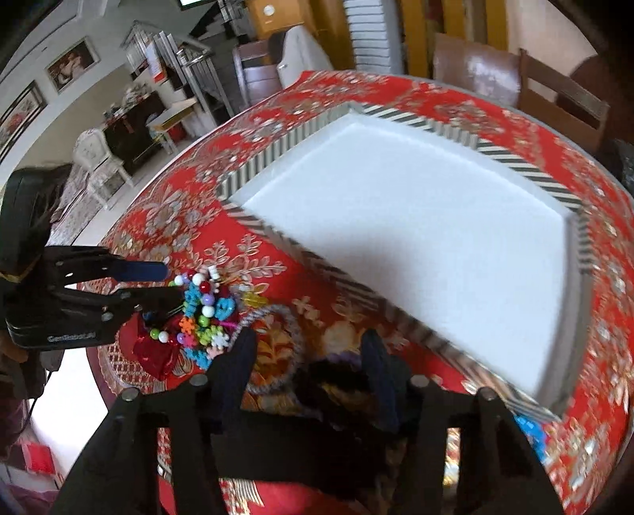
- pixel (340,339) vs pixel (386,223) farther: pixel (386,223)
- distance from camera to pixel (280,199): 23.7cm
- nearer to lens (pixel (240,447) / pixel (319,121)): pixel (240,447)
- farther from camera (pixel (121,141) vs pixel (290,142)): pixel (121,141)
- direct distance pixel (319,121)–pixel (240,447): 33.0cm
